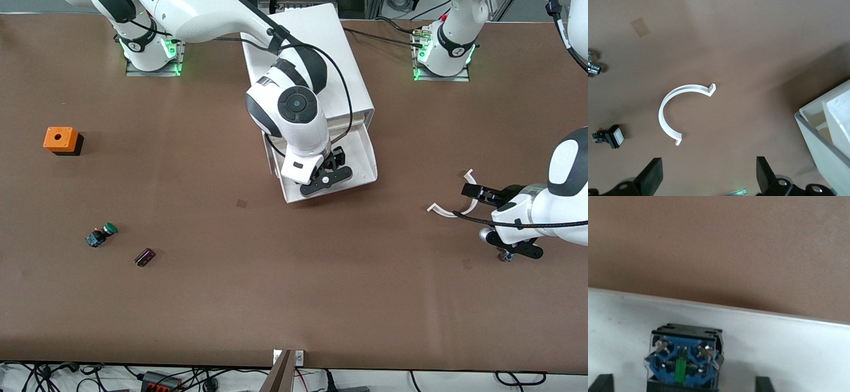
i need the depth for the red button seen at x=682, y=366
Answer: 16.5 cm
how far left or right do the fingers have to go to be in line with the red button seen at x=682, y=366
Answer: Left 0.2 cm
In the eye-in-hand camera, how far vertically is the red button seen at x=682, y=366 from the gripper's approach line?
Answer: Up 1.1 cm
